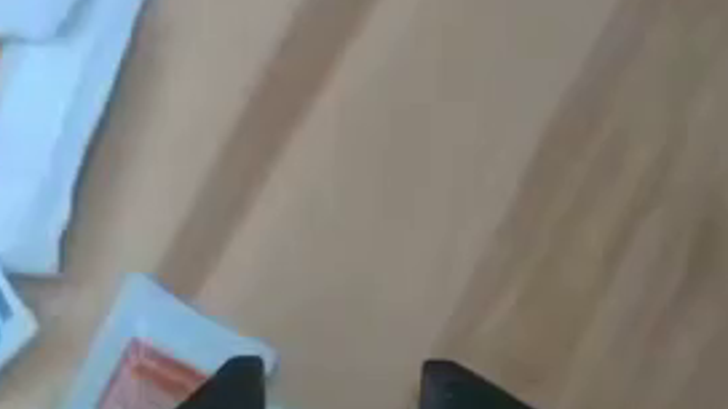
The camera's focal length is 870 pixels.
In the real scene, point (242, 76) and point (402, 134) are separated by 3.7 centimetres, point to point.
Taking depth into account, point (263, 73) and point (574, 322) are 7.9 centimetres apart.
For point (263, 73) versus point (464, 300), closer to the camera is point (464, 300).
Between point (504, 324) and point (242, 76), the nearer to the camera turns out to be point (504, 324).
